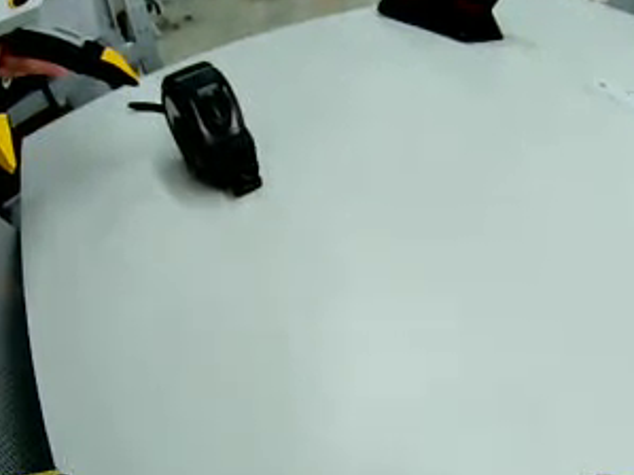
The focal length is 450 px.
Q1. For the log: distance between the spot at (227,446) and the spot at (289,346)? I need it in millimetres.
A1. The direct distance between the spot at (227,446) and the spot at (289,346) works out to 62 millimeters.

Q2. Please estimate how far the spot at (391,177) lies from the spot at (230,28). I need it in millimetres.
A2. Going straight from the spot at (391,177) to the spot at (230,28) covers 3356 millimeters.

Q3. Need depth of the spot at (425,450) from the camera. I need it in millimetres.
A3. The range from the camera to the spot at (425,450) is 173 millimeters.

